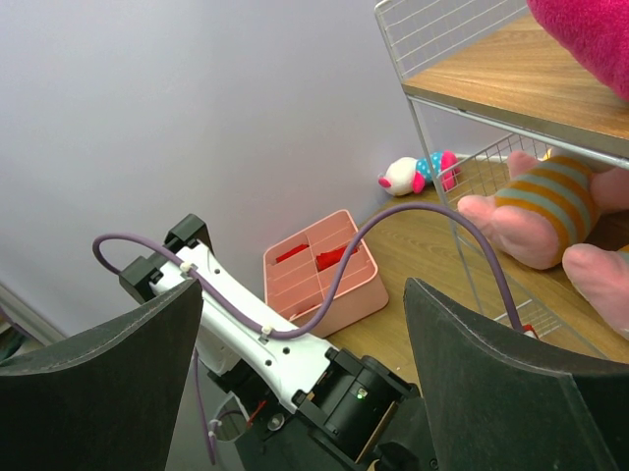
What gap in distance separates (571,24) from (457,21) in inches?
7.94

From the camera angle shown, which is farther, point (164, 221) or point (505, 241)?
point (164, 221)

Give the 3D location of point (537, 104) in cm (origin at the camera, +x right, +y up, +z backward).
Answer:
(11.5, 7.0, -20.0)

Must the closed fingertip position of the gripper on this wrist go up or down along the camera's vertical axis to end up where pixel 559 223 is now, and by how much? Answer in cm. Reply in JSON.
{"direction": "up", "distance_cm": 3.0}

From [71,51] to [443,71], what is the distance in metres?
0.692

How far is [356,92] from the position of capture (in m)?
0.975

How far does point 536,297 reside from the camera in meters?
0.304

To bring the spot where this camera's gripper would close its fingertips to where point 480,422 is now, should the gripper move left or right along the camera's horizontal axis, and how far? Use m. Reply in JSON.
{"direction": "right", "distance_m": 0.041}

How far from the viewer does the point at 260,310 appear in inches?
13.84

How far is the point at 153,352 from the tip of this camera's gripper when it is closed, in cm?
5.9

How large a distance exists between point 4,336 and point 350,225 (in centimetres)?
220.6

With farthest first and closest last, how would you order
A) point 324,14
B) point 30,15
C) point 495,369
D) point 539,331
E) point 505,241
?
point 324,14 → point 30,15 → point 539,331 → point 505,241 → point 495,369

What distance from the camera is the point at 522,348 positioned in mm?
80

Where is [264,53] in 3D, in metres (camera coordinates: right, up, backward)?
(-0.115, 0.407, -0.847)

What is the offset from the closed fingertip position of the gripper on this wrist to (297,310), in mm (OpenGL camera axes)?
(-33, -126, -621)

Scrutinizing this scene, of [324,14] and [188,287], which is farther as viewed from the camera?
[324,14]

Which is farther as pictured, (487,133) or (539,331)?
(487,133)

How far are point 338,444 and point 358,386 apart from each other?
4.8 cm

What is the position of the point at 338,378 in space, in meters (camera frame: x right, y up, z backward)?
(0.018, -0.121, -0.330)

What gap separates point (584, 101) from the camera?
0.182 m

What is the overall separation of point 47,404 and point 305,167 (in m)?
0.918

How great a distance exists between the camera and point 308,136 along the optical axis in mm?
944

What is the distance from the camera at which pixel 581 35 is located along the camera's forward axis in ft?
0.499

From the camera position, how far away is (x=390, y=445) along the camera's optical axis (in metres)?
0.264

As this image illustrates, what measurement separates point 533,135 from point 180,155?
29.42 inches

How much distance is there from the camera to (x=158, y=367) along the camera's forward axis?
11.0 centimetres

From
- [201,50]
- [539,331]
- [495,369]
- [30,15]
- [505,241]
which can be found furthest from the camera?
[201,50]
